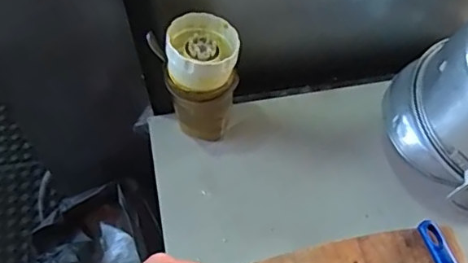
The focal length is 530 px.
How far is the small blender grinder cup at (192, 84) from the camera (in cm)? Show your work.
Edge pixels: (193, 11), (193, 138)
Actual span ~ 16.6 cm
Apparent span = 138 - 11 = 127 px
Distance from the camera = focal length * actual span / apparent span = 530 * 16.6 / 127 = 69.3 cm
